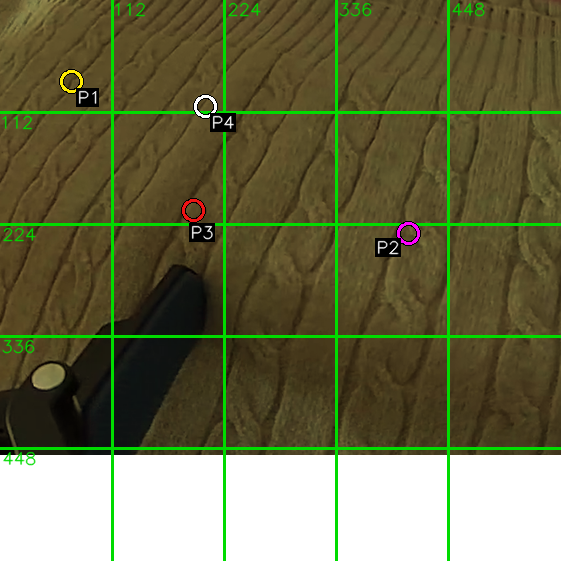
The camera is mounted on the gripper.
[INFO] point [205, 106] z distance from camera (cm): 14.7
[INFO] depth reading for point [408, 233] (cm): 11.8
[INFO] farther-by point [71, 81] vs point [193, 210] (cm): 3.2
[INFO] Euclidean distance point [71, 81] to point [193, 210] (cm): 7.7
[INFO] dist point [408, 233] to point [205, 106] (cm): 7.3
